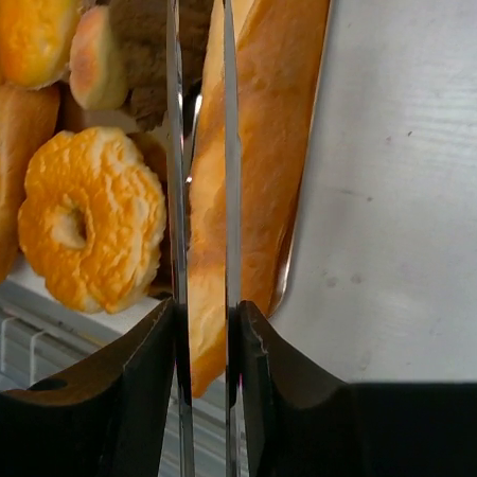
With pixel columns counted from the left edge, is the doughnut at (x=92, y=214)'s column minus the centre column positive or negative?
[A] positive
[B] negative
B
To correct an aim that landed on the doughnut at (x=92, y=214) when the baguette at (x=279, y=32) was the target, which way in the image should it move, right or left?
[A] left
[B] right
B
